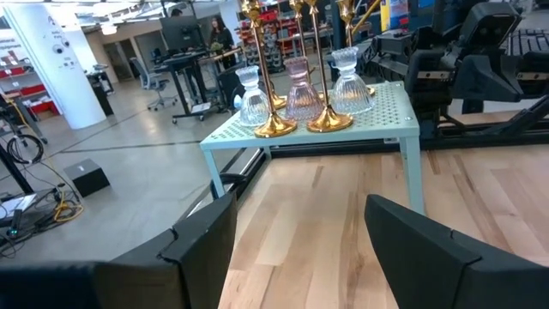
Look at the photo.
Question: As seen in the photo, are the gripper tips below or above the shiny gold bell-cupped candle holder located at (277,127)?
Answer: below

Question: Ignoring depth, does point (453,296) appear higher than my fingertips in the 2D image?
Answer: no

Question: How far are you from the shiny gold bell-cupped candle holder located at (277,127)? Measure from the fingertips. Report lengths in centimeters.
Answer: 31.5

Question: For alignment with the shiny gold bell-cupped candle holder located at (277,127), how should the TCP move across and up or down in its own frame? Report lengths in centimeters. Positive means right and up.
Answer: -1.0, -4.6

